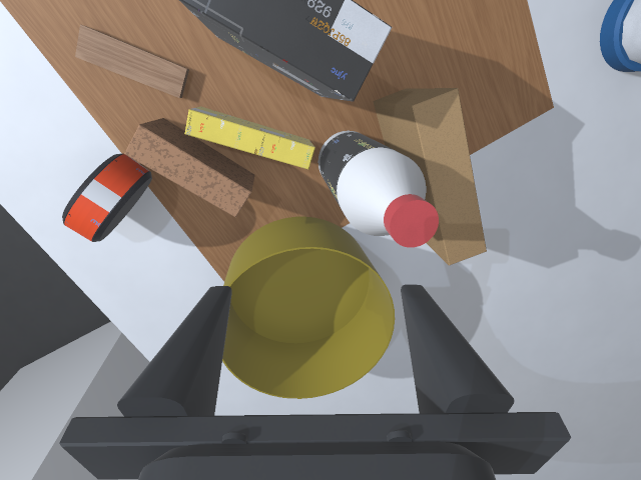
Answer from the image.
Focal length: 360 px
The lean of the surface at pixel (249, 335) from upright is 3 deg.
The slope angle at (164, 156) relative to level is 0 deg.
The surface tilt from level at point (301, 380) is 88 deg.
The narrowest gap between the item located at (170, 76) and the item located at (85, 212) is 0.067 m.
